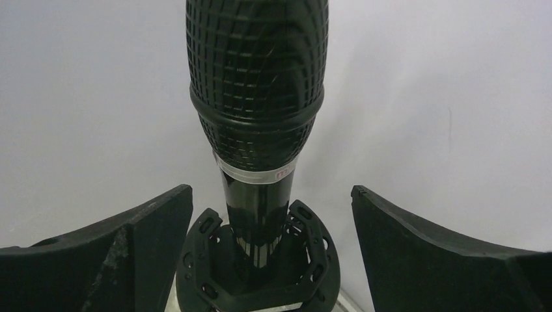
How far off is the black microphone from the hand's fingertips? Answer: about 9.3 centimeters
